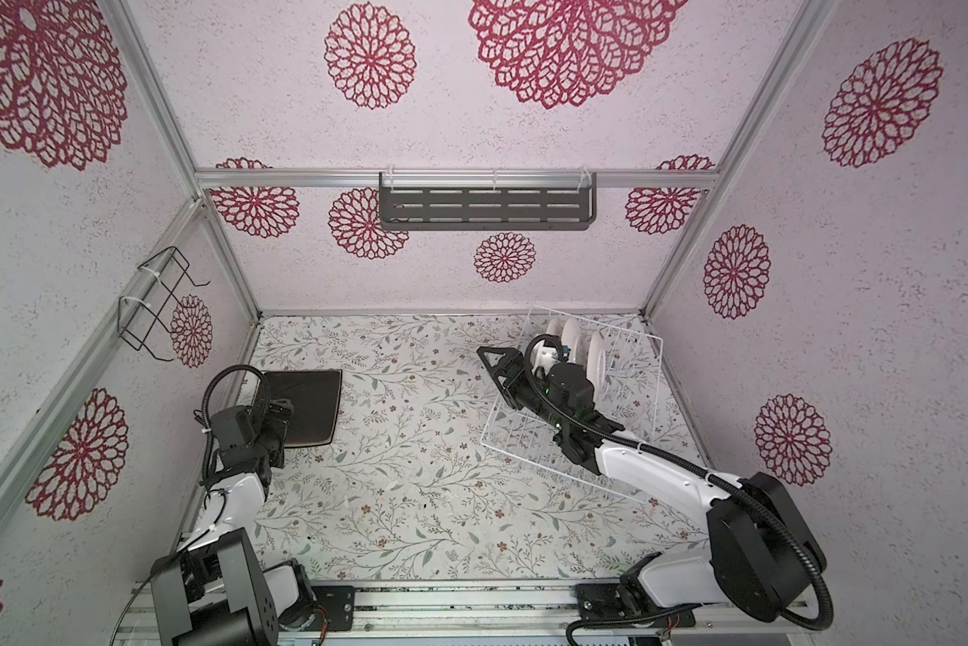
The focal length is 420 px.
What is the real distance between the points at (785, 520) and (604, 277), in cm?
86.2
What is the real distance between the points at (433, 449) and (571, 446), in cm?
39.0
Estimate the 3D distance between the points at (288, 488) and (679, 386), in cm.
103.5
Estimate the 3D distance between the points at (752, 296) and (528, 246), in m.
0.512
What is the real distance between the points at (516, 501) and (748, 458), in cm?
51.7
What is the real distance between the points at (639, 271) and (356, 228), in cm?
79.4
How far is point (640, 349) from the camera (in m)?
1.157
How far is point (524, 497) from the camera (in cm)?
89.5
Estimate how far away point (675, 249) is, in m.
1.101
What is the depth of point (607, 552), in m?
0.825
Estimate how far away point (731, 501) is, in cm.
46.4
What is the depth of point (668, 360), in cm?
119.3
